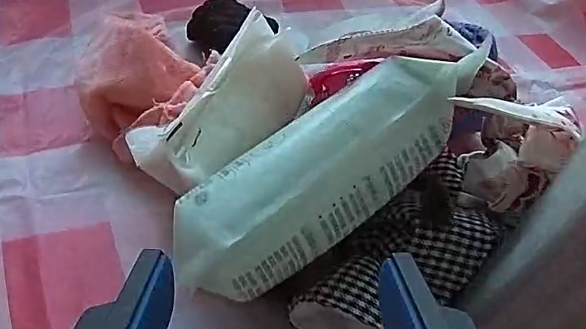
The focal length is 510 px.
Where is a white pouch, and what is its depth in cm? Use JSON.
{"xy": [293, 196], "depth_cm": 15.5}
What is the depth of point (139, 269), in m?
0.11
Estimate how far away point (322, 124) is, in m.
0.17
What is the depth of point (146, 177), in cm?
26.0
